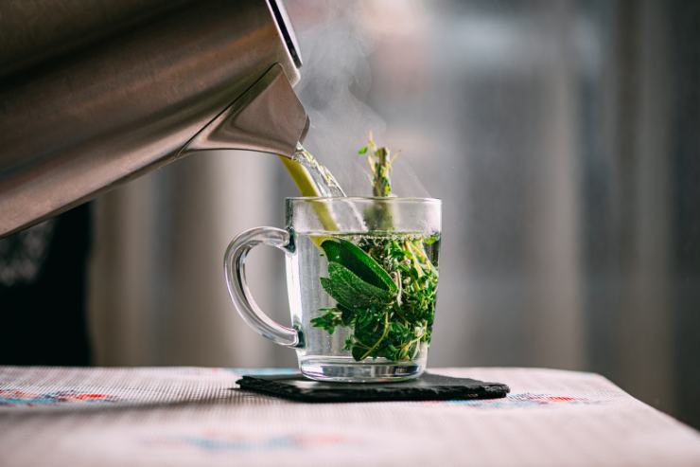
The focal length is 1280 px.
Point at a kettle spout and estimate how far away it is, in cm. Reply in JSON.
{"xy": [257, 119], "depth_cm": 62.9}
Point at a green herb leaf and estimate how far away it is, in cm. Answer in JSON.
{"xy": [358, 263], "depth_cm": 62.1}
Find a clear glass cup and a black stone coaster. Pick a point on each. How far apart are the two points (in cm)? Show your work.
Clear glass cup: at (349, 284), depth ≈ 61.9 cm
Black stone coaster: at (373, 390), depth ≈ 60.2 cm
Offset across the image ≈ 5.0 cm
Depth offset = 61.9 − 60.2 = 1.7 cm
Straight-line distance = √(offset across the image² + depth offset²) = √(5.0² + 1.7²) = 5.3 cm
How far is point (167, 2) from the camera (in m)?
0.596
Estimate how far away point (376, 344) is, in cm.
62.0
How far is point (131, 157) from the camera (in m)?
0.615
